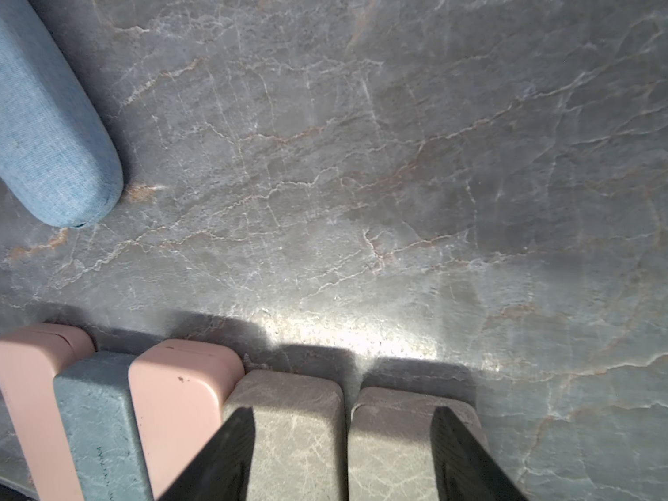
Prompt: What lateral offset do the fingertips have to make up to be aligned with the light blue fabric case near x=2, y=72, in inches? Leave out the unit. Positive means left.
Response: 6.6

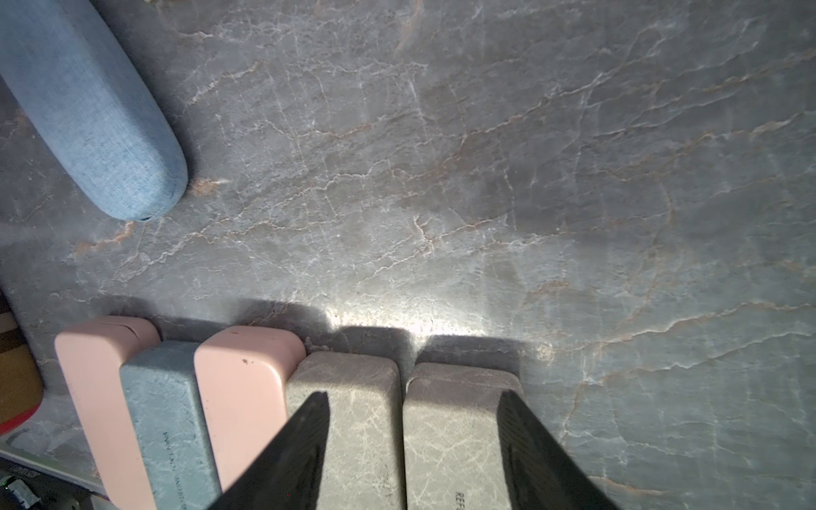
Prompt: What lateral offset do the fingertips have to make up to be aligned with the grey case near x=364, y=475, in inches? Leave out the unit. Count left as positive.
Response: 1.1

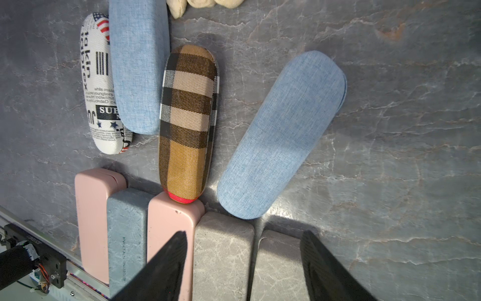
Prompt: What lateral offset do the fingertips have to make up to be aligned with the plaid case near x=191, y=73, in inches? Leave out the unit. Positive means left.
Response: 1.9

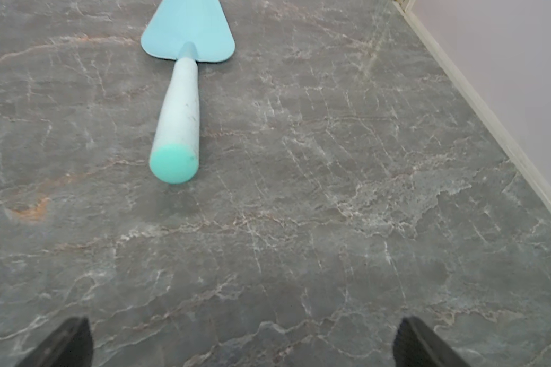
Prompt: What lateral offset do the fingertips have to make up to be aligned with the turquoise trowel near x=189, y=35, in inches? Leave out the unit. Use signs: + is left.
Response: 1.7

